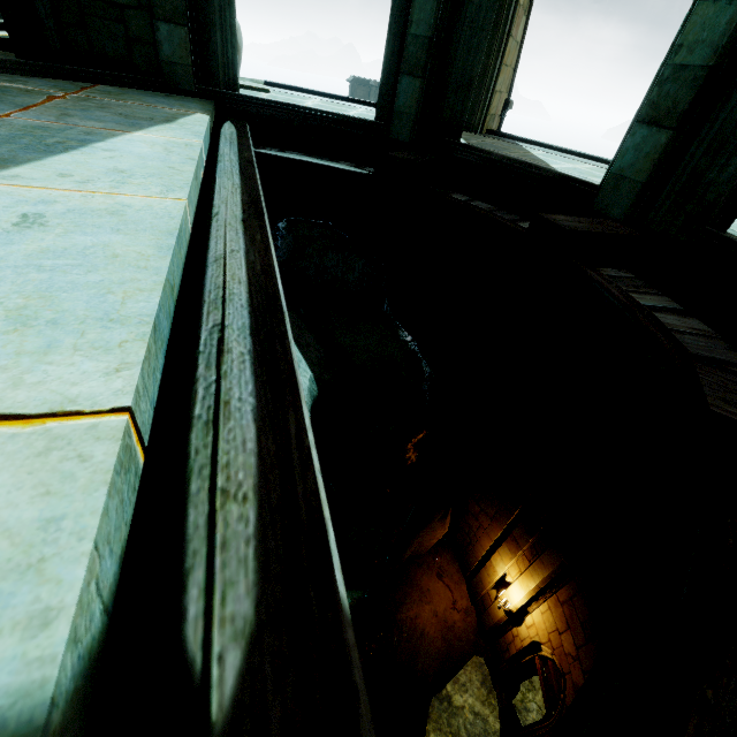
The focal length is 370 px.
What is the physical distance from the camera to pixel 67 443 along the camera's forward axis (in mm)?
785

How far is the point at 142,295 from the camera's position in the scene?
1.26 metres

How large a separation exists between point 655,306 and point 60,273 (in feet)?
13.5

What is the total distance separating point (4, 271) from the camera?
1.23m

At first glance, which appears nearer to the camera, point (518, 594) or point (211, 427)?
point (211, 427)

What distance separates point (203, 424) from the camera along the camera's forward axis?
1.09m

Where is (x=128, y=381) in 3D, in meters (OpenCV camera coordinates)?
(-0.62, 0.03, 0.95)

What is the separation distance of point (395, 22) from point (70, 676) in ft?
22.1

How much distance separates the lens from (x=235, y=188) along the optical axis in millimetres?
2902

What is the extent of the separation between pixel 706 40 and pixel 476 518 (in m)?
11.3

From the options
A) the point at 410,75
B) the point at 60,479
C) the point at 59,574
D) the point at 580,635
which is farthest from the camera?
the point at 580,635

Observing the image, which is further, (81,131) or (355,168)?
(355,168)

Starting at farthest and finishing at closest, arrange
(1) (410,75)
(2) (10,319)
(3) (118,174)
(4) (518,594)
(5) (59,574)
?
1. (4) (518,594)
2. (1) (410,75)
3. (3) (118,174)
4. (2) (10,319)
5. (5) (59,574)

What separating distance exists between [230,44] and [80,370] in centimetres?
648

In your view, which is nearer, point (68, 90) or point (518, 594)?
point (68, 90)

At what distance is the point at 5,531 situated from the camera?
638 mm

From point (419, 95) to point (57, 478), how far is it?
5932 millimetres

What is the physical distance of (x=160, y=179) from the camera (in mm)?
2238

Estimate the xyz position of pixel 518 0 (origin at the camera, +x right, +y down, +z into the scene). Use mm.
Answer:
(2609, -6388, 6398)

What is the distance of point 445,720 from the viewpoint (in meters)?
10.2

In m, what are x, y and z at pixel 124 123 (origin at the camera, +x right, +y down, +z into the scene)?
(-2.15, -2.16, 3.25)

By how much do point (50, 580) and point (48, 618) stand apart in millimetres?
60

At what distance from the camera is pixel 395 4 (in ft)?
15.9
